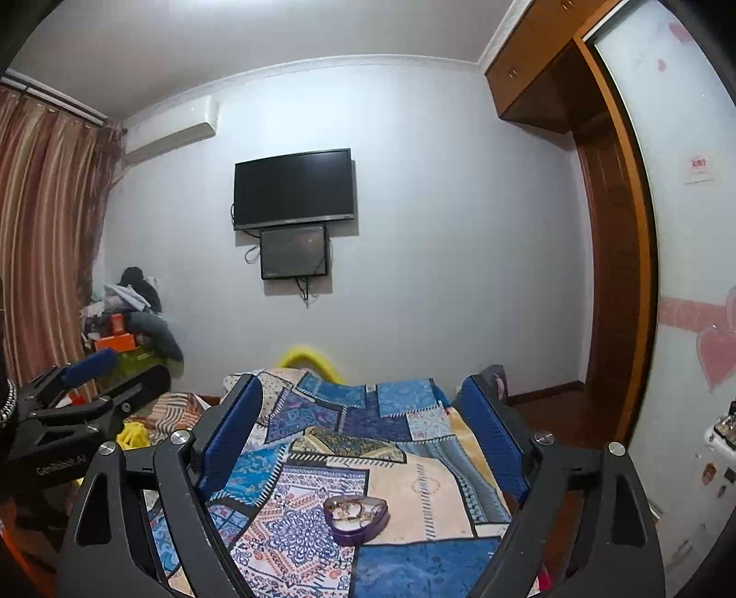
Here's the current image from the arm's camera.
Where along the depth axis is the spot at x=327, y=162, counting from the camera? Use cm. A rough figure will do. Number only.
149
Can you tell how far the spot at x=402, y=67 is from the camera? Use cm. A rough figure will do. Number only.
148
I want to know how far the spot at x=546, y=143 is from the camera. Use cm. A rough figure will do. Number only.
152
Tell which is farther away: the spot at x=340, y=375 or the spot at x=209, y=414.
spot at x=340, y=375
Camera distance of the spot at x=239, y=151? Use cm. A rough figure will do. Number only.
155
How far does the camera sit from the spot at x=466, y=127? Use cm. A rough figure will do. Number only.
152
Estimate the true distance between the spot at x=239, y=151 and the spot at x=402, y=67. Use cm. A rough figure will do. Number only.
128
